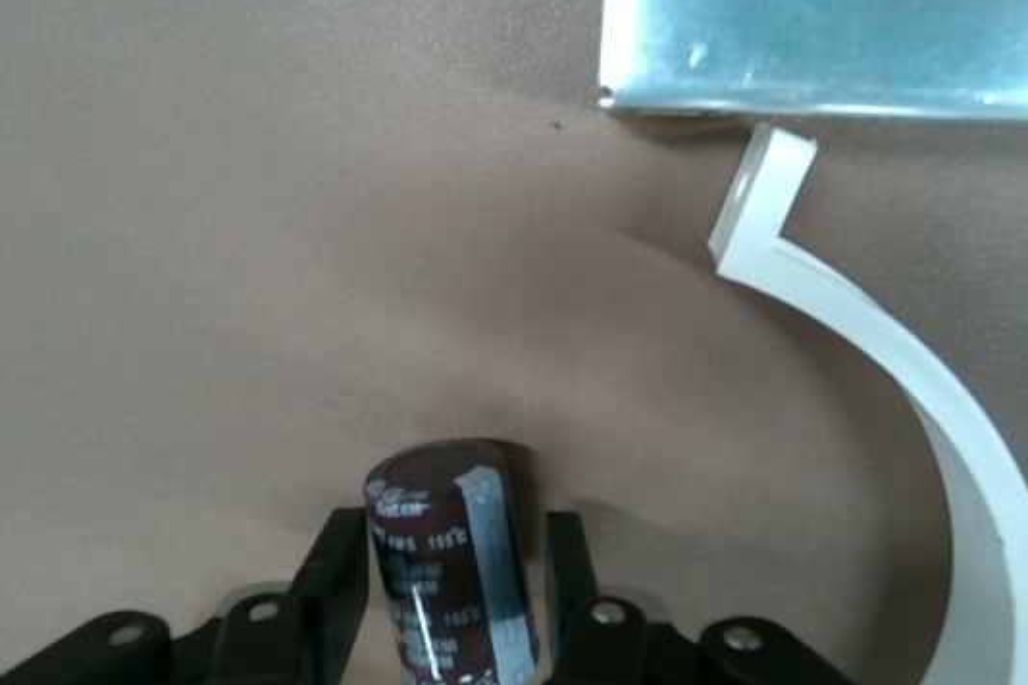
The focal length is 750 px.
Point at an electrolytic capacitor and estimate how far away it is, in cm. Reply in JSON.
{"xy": [439, 501], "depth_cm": 14.2}
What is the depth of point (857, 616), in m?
0.159
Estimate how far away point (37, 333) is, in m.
0.175
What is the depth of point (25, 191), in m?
0.168
